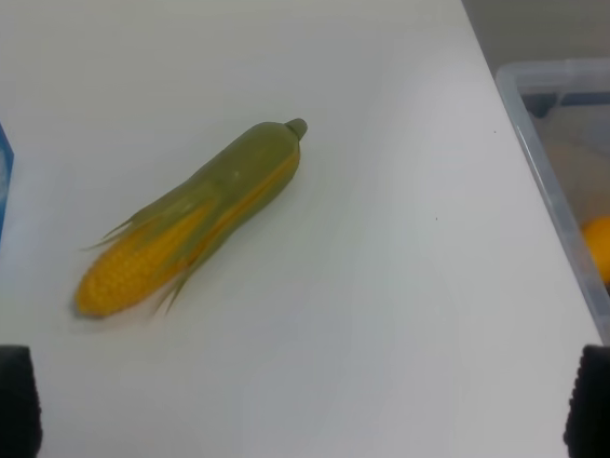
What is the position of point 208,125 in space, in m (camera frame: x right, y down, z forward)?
(-0.076, -0.081, 0.513)

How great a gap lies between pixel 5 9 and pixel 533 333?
519 mm

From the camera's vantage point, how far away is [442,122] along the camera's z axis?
531mm

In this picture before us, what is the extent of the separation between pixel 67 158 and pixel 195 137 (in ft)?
0.316

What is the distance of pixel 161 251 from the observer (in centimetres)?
39.5

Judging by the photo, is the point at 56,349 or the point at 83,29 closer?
the point at 56,349

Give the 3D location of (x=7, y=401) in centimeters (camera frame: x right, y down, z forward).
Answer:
(-4.8, 2.8, 10.5)

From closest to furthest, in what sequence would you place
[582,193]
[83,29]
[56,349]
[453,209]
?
[56,349] < [453,209] < [83,29] < [582,193]

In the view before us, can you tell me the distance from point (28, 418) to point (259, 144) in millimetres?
347

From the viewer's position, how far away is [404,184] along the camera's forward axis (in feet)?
1.609

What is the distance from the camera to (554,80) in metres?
0.585

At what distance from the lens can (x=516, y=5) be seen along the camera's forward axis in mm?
822

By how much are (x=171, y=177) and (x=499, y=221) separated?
0.790ft

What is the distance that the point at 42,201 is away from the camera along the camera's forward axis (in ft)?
1.507

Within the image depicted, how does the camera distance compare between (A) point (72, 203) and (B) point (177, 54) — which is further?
(B) point (177, 54)

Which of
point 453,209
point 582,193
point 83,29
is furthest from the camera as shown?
point 582,193

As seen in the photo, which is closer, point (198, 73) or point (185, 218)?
point (185, 218)

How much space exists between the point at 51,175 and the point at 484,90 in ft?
1.166

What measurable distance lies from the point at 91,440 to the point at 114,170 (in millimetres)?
201

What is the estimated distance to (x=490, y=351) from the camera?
0.409m

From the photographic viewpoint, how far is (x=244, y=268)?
437 millimetres

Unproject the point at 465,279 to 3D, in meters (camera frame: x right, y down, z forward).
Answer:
(0.108, 0.034, 0.441)

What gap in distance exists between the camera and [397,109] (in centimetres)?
53.8
